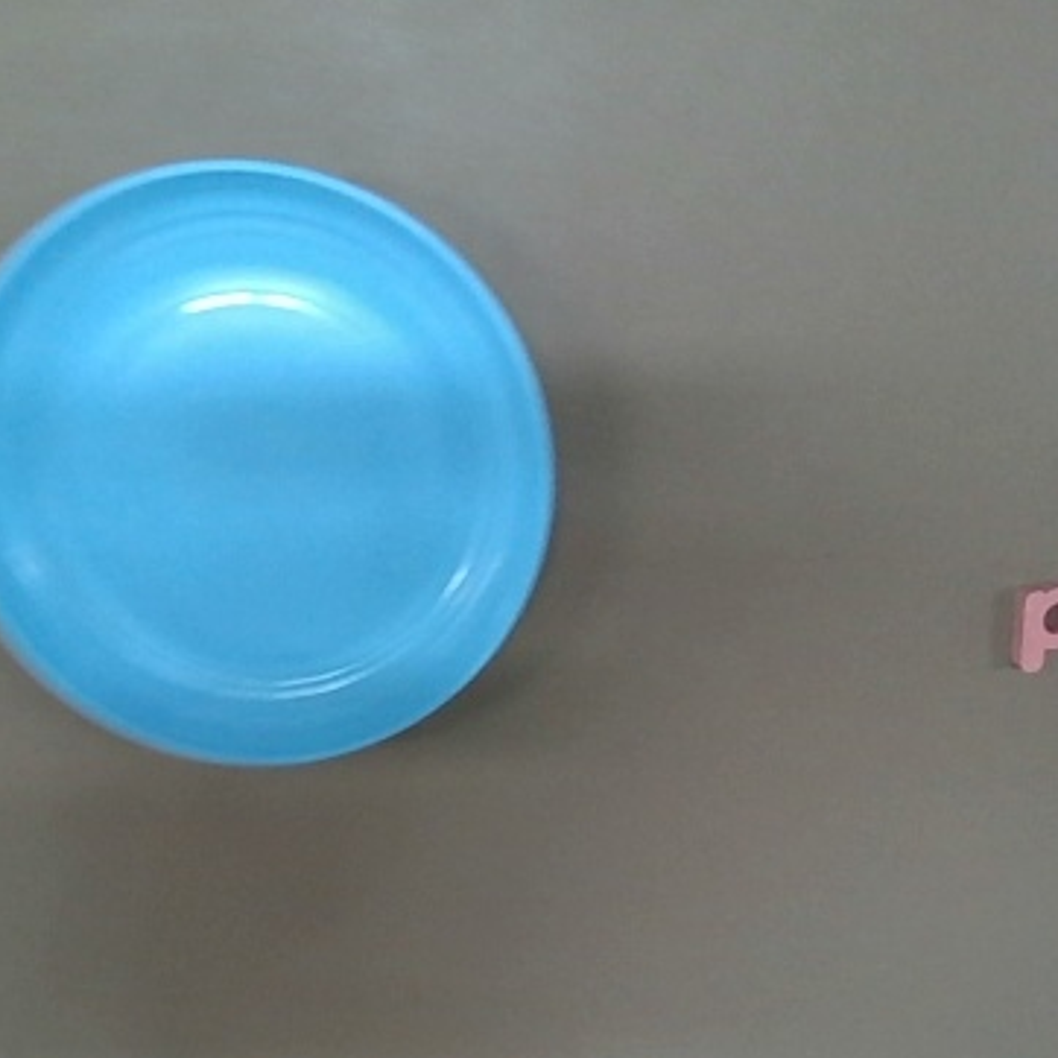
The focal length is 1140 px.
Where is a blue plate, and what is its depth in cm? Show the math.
Position in the image: (244, 445)
Endpoints: (244, 162), (244, 761)
Size in the image = 761 - 162 = 599 px
Physical size ~ 19.5 cm
Distance from the camera = focal length * physical size / size in the image = 1140 * 19.5 / 599 = 37.1 cm
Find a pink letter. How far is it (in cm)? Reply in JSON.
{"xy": [1056, 615], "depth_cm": 41.5}
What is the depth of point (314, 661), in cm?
40.7
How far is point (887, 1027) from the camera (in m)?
0.484
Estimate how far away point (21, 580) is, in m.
0.385
